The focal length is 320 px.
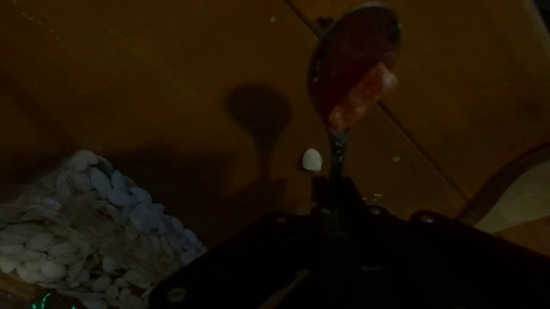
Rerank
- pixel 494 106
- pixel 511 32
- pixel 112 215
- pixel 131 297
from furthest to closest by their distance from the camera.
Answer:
pixel 131 297
pixel 112 215
pixel 494 106
pixel 511 32

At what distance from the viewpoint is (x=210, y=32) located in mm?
168

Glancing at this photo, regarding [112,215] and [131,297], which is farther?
[131,297]

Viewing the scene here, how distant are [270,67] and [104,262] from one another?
0.610 ft

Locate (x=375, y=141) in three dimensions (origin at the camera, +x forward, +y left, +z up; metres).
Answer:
(0.208, -0.065, 0.010)

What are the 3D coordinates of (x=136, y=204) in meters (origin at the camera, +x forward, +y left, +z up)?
(0.226, 0.101, -0.035)

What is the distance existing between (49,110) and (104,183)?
0.056 m

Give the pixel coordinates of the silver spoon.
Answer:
(352, 46)

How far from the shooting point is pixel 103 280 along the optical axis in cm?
24.2

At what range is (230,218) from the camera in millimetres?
255

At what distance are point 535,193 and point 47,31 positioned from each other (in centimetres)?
32.0

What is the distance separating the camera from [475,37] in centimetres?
16.5

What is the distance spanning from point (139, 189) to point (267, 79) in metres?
0.130

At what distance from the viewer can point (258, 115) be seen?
0.197m

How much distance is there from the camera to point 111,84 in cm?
18.7

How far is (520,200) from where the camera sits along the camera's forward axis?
0.222 metres

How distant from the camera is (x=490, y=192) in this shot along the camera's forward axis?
0.742 feet

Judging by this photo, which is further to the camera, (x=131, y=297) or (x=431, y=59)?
(x=131, y=297)
